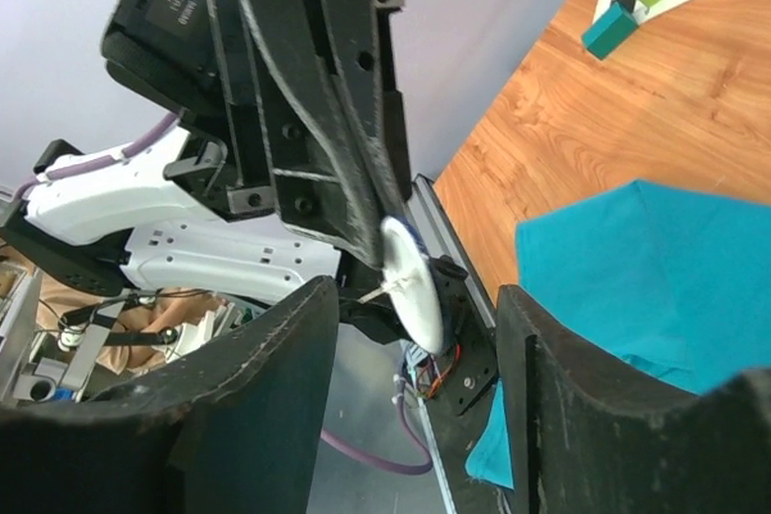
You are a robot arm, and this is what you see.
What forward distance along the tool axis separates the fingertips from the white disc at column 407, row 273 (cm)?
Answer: Roughly 1.0 cm.
